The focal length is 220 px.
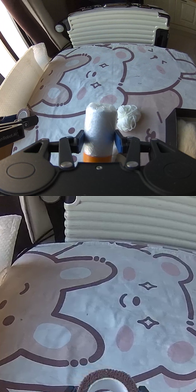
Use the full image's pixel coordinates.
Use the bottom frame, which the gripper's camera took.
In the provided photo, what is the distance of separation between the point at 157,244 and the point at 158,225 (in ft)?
0.179

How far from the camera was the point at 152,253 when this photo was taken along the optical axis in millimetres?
541

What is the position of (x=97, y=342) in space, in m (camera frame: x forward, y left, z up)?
(0.350, 0.001, -0.077)

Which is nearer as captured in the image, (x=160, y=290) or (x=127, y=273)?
(x=160, y=290)

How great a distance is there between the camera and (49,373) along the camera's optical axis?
307 mm

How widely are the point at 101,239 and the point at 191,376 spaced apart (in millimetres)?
402

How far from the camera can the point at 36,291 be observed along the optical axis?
440 mm

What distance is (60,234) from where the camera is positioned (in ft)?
2.041

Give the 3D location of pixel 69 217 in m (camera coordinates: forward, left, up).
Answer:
(0.529, 0.071, 0.194)

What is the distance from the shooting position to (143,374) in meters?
0.308

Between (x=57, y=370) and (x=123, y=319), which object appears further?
(x=123, y=319)

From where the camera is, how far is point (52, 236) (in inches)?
24.26

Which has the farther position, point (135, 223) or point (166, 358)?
point (135, 223)

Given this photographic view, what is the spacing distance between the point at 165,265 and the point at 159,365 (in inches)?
10.86

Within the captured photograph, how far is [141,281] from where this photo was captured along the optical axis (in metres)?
0.470

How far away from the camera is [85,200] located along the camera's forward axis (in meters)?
0.498

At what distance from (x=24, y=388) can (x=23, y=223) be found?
0.394m
